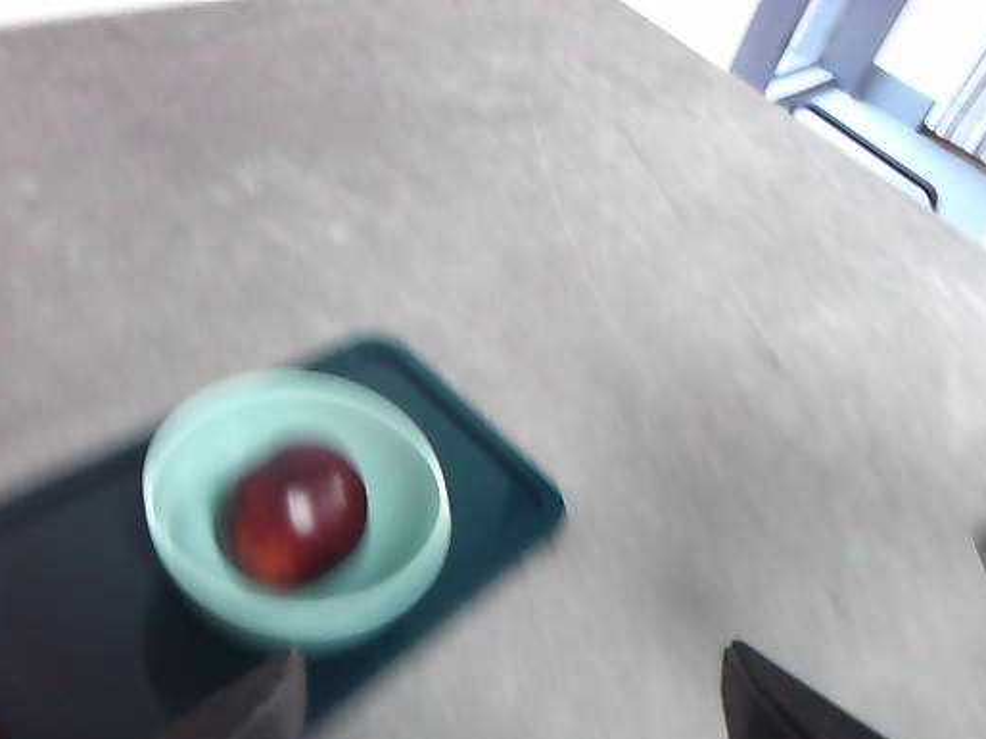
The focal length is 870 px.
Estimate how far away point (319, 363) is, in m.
0.48
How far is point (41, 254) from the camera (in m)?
0.48
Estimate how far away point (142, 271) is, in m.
0.49
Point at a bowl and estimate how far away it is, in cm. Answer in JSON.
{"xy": [177, 501], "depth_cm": 36.9}
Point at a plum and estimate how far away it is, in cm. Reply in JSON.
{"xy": [296, 513], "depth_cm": 35.2}
